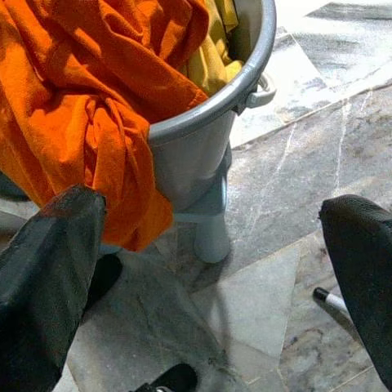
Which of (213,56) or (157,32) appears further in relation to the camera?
(213,56)

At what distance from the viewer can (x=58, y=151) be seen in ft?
0.827

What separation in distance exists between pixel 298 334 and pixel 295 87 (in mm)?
656

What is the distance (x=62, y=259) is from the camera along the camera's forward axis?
2.71 inches

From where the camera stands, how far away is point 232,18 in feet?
1.280

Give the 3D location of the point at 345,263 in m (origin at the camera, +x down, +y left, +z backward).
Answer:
(0.018, -0.040, -0.088)

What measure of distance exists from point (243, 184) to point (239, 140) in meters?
0.130

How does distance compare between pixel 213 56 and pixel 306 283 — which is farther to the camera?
pixel 306 283

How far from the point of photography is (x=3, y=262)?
6.1cm

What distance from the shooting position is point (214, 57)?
0.349 meters

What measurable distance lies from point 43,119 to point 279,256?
2.128 ft

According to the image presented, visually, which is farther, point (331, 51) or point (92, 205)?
point (331, 51)

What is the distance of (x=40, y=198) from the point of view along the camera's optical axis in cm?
28.6

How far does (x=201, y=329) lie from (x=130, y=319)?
0.163 m

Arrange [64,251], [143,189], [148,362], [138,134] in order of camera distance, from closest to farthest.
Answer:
[64,251] < [138,134] < [143,189] < [148,362]

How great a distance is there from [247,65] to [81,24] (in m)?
0.153

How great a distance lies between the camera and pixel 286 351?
72.0 cm

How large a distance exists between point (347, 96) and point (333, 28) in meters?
0.253

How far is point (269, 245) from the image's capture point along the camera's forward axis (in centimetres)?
79.3

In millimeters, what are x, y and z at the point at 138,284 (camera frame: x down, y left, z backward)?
(211, 136, -778)

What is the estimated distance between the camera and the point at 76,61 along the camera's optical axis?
0.876ft

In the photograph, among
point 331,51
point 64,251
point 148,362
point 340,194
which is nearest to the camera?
point 64,251

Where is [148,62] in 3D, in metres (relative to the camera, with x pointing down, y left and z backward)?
(-0.111, 0.040, -0.274)
